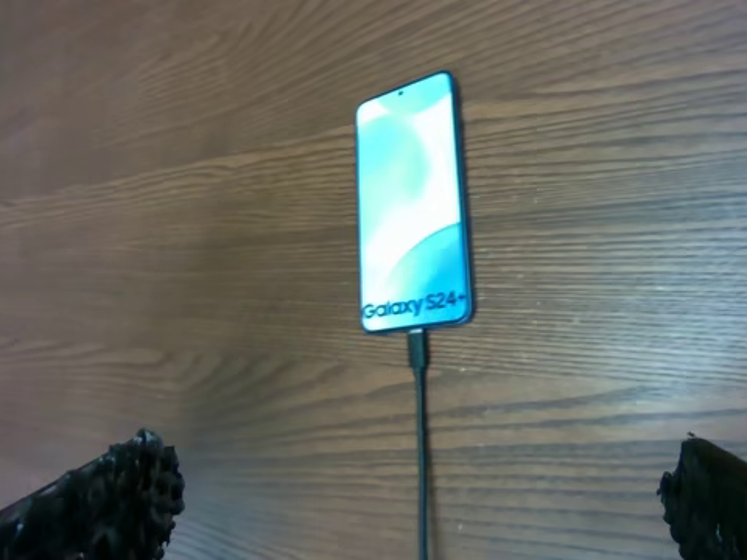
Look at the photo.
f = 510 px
Input: how far ahead along the gripper direction is the phone at (414,266)
Roughly is fine.
Output: 206 millimeters.
Input: Is the phone at (414,266) left or right of the gripper, and by how much? Roughly is fine.
Output: Left 12 millimeters.
